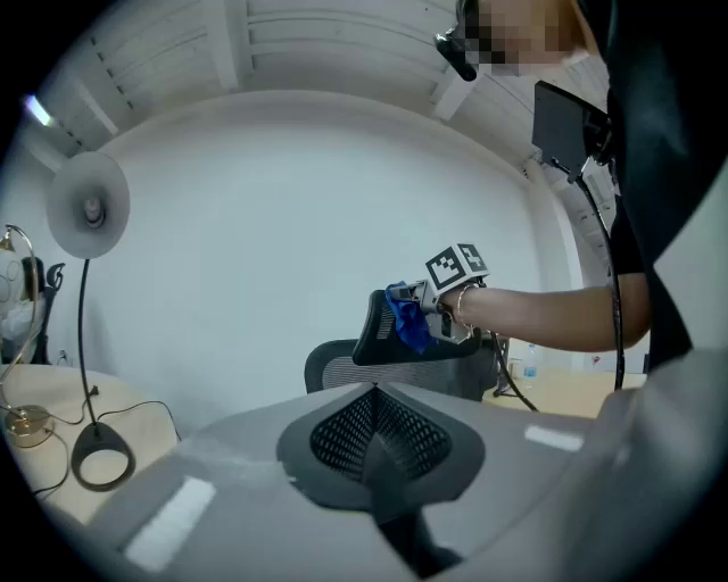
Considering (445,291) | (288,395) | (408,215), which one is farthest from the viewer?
(408,215)

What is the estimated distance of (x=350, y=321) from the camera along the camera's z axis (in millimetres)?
719

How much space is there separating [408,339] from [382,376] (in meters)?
0.118

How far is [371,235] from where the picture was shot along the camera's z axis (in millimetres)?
791

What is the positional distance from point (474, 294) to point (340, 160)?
3.244ft

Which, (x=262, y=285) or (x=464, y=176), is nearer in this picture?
(x=262, y=285)

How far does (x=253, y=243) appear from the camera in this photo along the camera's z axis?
2.216 ft

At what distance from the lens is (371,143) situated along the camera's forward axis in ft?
2.868

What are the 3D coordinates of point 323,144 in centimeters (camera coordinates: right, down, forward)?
(-24.7, -86.5, 80.4)

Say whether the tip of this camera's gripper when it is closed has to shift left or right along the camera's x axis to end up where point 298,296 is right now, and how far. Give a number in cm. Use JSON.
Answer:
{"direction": "left", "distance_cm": 28.8}

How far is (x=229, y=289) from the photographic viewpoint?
0.630 meters

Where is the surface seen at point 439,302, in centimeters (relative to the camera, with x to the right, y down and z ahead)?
(12.2, 1.7, 27.1)

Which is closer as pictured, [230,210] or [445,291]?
[445,291]

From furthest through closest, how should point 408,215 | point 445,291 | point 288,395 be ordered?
point 408,215 → point 288,395 → point 445,291

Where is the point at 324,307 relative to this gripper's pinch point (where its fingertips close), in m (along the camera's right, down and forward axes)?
(-0.180, 0.009, 0.592)

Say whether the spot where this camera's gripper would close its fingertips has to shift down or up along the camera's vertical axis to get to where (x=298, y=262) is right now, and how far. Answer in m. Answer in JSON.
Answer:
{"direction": "up", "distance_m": 0.186}

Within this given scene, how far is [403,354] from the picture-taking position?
390mm

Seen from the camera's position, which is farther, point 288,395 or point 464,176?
point 464,176

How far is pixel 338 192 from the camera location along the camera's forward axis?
78.6cm

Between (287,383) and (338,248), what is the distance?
61.9cm

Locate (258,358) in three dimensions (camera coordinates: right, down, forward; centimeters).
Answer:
(-43.8, 27.1, 61.1)

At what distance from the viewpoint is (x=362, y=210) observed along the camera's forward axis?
79.9cm

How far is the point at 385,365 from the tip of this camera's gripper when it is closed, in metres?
0.303

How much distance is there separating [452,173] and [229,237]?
1.398 m

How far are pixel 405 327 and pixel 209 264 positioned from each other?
0.869 m

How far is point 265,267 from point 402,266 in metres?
0.618

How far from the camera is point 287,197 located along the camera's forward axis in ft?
2.399
